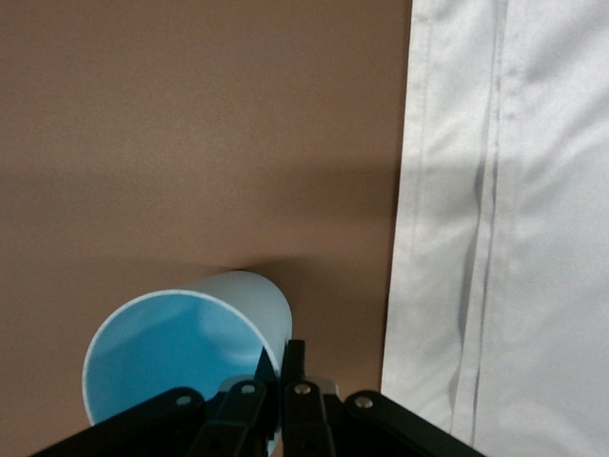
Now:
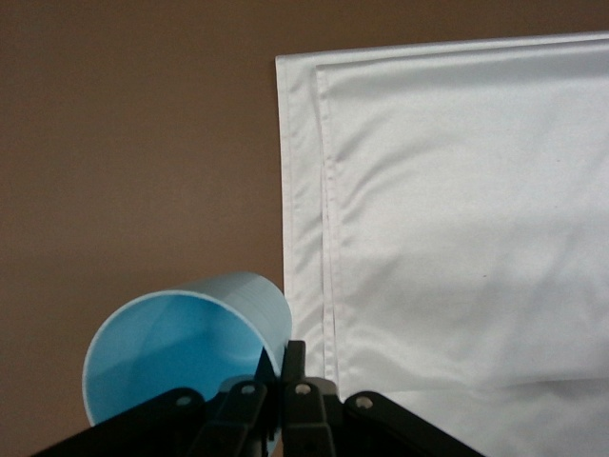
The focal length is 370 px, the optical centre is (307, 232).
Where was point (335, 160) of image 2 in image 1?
[525, 78]
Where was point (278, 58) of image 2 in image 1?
out of view
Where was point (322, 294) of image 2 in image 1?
[459, 341]
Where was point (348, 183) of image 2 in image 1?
[544, 129]
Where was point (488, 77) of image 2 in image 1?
out of view
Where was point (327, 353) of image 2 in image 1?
hidden
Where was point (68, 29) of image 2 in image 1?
out of view
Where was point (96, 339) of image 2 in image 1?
moved
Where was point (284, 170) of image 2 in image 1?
[414, 93]
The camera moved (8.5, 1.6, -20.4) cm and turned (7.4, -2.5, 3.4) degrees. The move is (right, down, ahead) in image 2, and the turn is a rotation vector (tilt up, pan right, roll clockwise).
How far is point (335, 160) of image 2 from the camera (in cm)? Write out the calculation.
In image 1: (525, 78)
Lens distortion: small
Without the rotation = (525, 78) rotated by (-7.4, 2.5, -3.4) degrees = (528, 116)
Disparity in x = 528 - 335 = 193 px
Pixels from centre = 528 - 307 = 221 px
Depth = (focal length × move right - pixels from centre × move ahead) / disparity = (370 × 8.5 - 221 × (-20.4)) / 193 = (3145 - (-4508.4)) / 193 = 7653.4 / 193 = 39.7 cm
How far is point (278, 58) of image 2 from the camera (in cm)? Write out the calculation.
In image 1: out of view, so can't triangulate
Depth ≈ 39.4 cm
